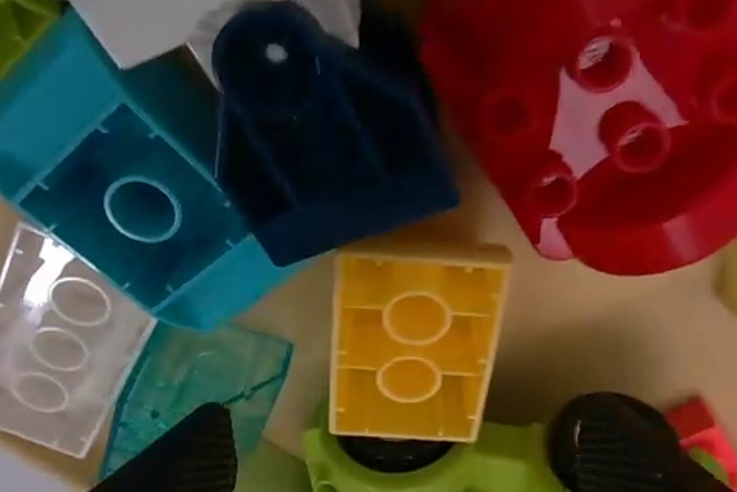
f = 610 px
Question: If you counted objects on each side of the photo's vertical midline, which side's count, right or left, would include the teal block @ x=132, y=200?
Answer: left

Question: Coming at the orange-yellow block @ x=416, y=344 from the side opposite the teal block @ x=132, y=200: is that the left or right in the camera image?
Answer: right

Question: A scanner reads this picture one horizontal line at a time, beginning with the top line. Which of the orange-yellow block @ x=416, y=344 or the teal block @ x=132, y=200 does it reach first?
Answer: the teal block

